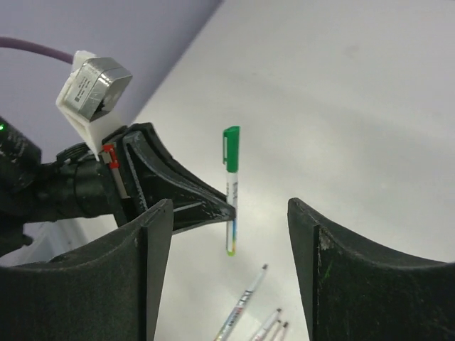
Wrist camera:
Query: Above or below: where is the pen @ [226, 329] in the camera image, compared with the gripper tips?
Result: Below.
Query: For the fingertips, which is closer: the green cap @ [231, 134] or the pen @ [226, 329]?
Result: The green cap.
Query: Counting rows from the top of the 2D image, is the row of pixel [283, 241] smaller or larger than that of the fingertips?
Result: Larger.
